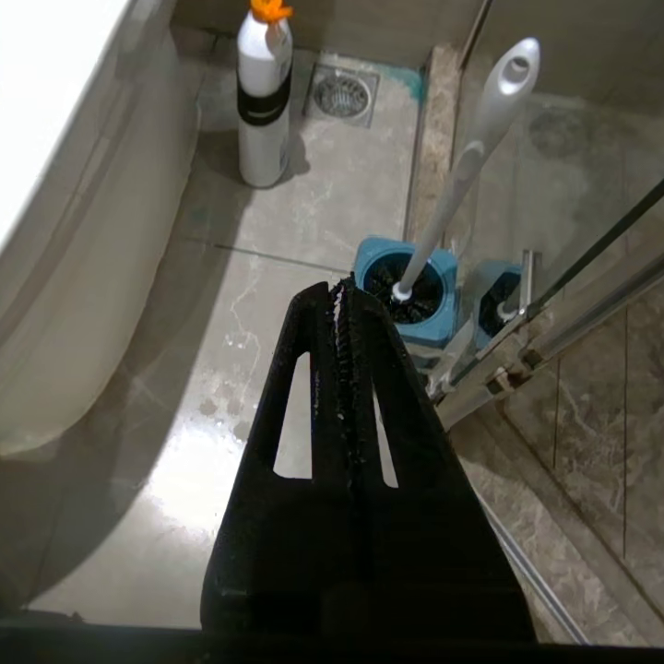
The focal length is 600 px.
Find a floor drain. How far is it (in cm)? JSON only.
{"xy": [340, 98], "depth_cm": 88.0}
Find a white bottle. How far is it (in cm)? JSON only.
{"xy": [262, 40], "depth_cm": 59.7}
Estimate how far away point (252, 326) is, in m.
0.746
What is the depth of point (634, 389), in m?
0.709
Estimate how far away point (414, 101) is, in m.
0.884
